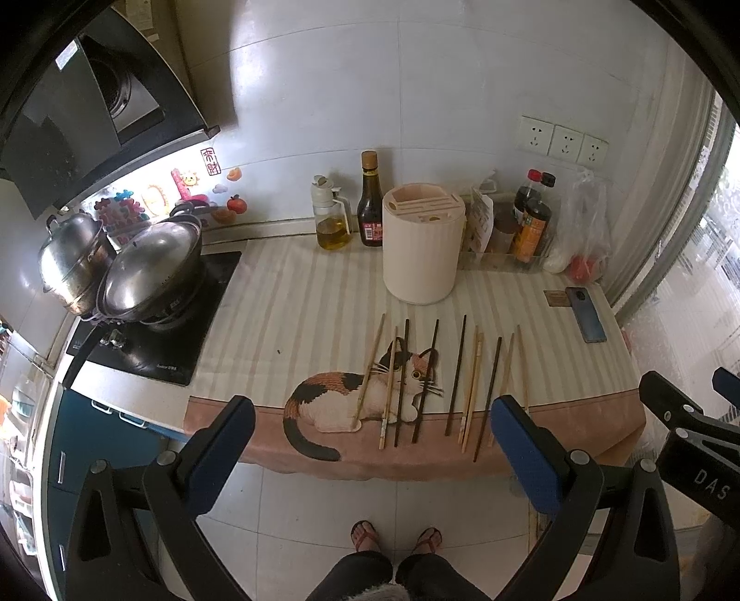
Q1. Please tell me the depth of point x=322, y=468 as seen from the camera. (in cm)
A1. 43.6cm, roughly.

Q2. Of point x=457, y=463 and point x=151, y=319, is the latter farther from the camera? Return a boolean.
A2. true

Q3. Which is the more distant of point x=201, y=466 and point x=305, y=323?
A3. Farther: point x=305, y=323

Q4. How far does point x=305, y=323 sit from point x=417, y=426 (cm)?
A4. I get 30.7cm.

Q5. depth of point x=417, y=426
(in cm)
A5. Approximately 44.5cm.

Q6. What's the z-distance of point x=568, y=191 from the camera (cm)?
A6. Point x=568, y=191 sits about 46.2cm away.

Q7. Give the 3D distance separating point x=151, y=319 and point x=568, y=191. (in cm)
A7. Estimated: 100.9cm.

